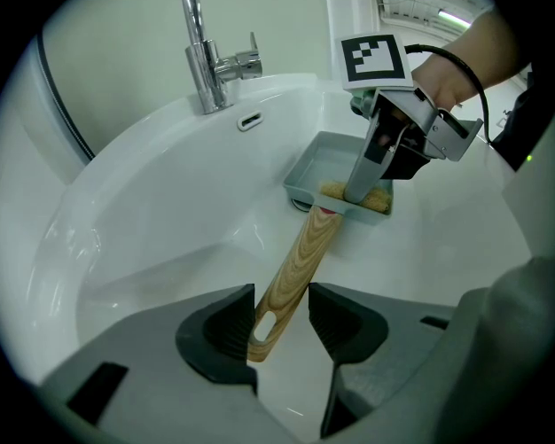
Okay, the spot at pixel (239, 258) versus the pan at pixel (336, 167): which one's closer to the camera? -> spot at pixel (239, 258)
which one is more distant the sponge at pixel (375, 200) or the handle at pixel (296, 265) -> sponge
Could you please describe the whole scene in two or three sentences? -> A square, blue-grey pan with a wooden handle is in a glossy white basin beneath a chrome faucet. A hand-held gripper with a black-and-white square marker reaches in from the right and holds a yellowish-brown, sponge-like item in the pan. Another gripper, grey with black tips, extends from the bottom of the view towards the wooden handle.
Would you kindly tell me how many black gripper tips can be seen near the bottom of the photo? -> There are two black gripper tips near the bottom of the photo.
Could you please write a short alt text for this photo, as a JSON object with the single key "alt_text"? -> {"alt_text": "Two grippers working with a wooden-handled square pan in a white basin below a chrome faucet"}
